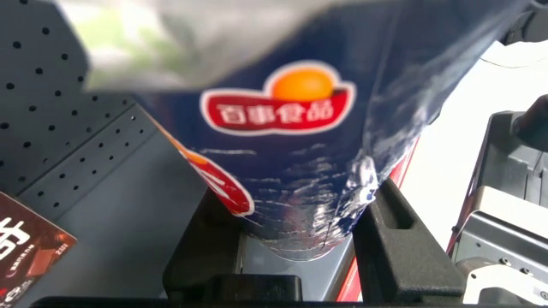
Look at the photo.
Which of the point at (160, 225) and the point at (56, 45) is at the greater distance from the camera? Answer in a sentence.
Between the point at (160, 225) and the point at (56, 45), the greater distance from the camera belongs to the point at (160, 225).
How far apart are the point at (28, 269) and the point at (163, 151) in real space, point to point (cm)? Answer in a sentence.
Measured point to point, the point at (28, 269) and the point at (163, 151) are 17.5 cm apart.
Which one is deeper in the image, the point at (35, 105) or the point at (163, 151)? Answer in a sentence.
Of the point at (163, 151) and the point at (35, 105), the more remote from the camera is the point at (163, 151).
Where along the depth axis is the point at (44, 165), counting from the camera (cm)? Answer in a sentence.
Relative to the camera, the point at (44, 165) sits at a depth of 28.0 cm.
Find which of the point at (28, 269) and the point at (83, 136) lies farther from the camera. Answer in a sentence.
Of the point at (28, 269) and the point at (83, 136), the camera is farther from the point at (83, 136).
